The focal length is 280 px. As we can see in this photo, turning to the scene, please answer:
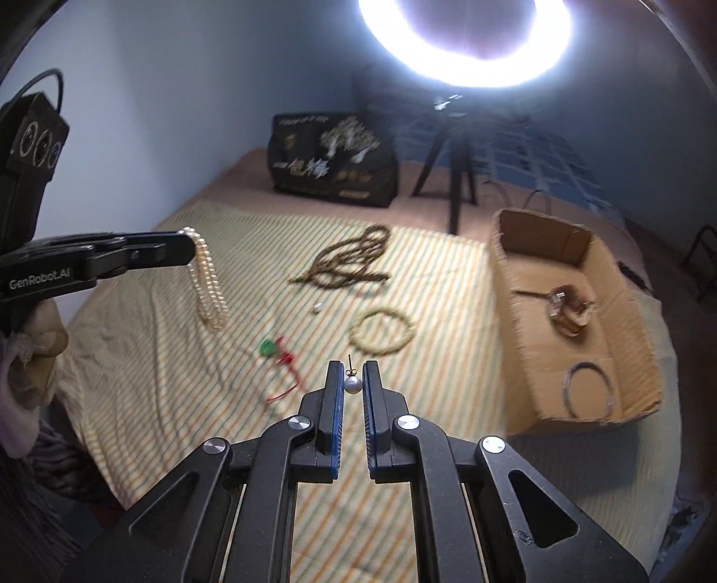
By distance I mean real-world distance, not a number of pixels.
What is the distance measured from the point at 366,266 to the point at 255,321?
0.469 ft

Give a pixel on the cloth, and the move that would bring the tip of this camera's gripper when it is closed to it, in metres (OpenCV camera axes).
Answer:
[148,359], offset (-0.250, 0.038, 0.133)

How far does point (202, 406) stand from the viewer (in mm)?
227

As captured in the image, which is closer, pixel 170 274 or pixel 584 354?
pixel 584 354

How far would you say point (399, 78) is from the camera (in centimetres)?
83.8

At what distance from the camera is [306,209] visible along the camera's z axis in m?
0.439

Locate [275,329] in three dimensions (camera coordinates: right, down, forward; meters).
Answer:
(-0.081, 0.034, 0.282)

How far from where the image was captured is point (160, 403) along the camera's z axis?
0.743ft

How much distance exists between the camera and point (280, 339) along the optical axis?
0.272 m

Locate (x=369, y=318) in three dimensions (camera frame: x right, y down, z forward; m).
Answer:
(0.017, 0.021, 0.281)

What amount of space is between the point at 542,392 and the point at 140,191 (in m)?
0.720

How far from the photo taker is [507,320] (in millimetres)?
216

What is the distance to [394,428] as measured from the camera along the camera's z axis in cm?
7.3

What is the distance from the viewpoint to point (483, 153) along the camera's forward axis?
653mm

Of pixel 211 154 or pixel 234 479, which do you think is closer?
pixel 234 479

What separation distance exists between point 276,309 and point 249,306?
0.036 m

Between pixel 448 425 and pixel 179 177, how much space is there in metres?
0.669

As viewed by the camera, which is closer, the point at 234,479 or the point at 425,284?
the point at 234,479
